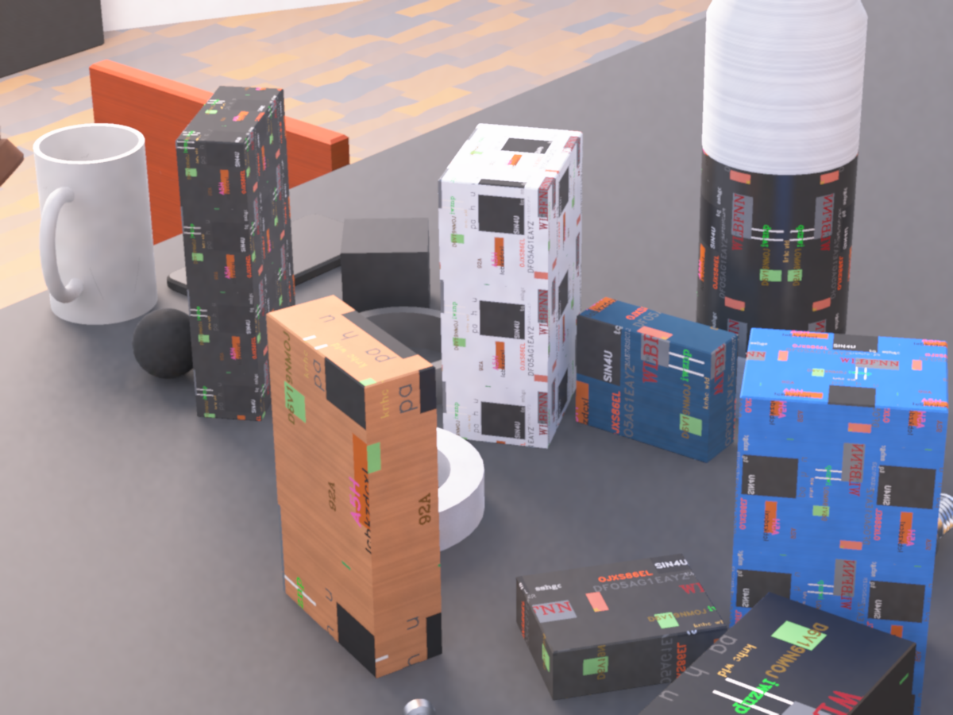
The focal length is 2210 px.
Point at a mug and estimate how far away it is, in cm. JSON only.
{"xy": [95, 223], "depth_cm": 138.2}
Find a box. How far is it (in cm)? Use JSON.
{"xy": [656, 378], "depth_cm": 123.9}
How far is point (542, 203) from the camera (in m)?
1.19
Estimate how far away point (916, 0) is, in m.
2.00
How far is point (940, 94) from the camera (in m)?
1.77
